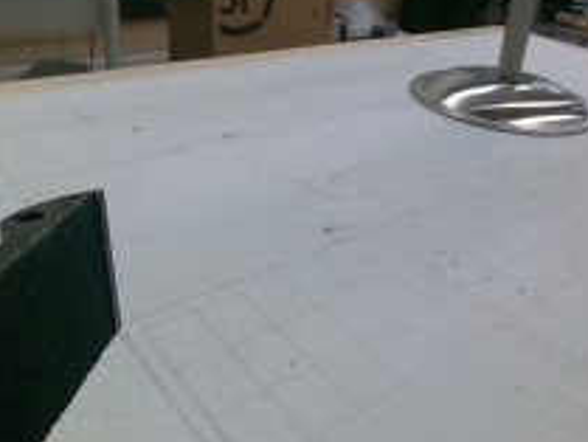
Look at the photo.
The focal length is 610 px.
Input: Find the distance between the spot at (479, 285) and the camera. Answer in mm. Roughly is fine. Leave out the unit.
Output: 254
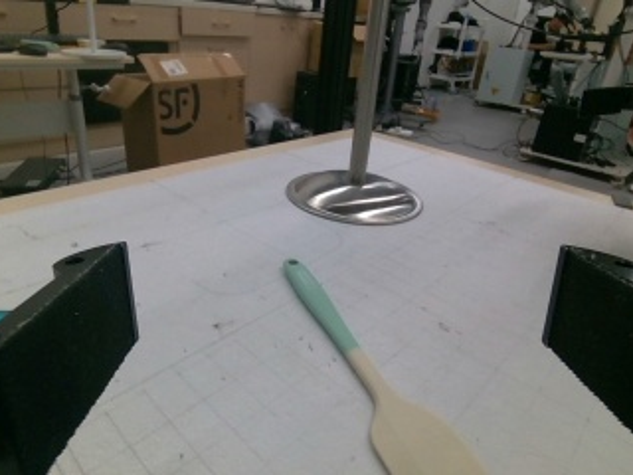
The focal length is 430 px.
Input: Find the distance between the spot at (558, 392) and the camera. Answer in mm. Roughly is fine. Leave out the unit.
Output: 246
